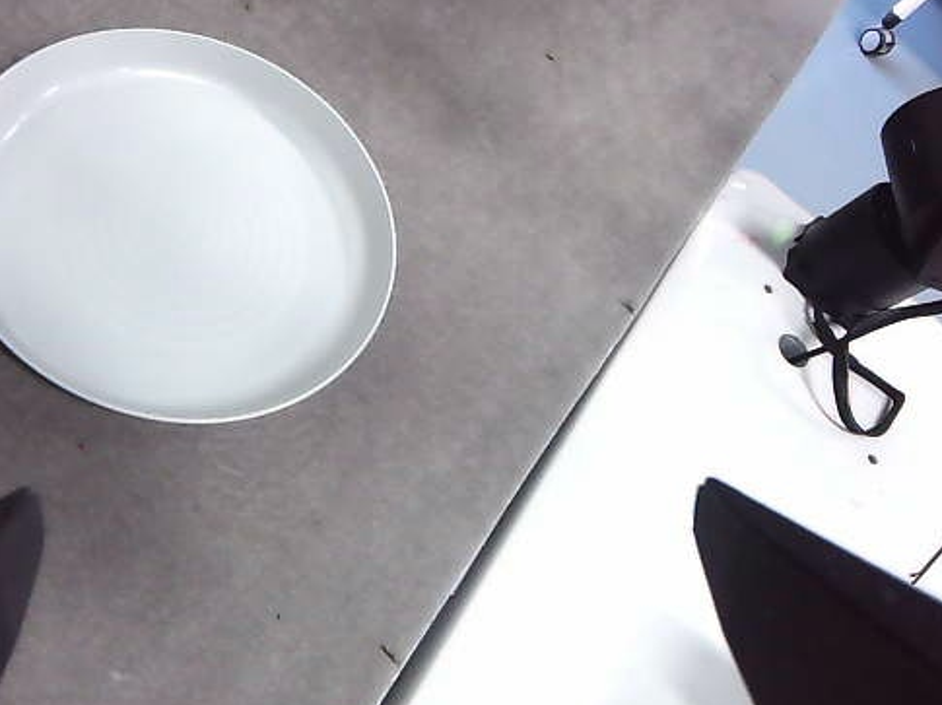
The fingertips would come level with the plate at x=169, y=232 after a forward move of 26 centimetres.
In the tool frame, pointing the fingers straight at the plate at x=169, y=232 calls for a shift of 9 centimetres left and 4 centimetres down.
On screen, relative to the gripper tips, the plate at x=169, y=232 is higher.
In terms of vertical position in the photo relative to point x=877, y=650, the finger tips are further up.
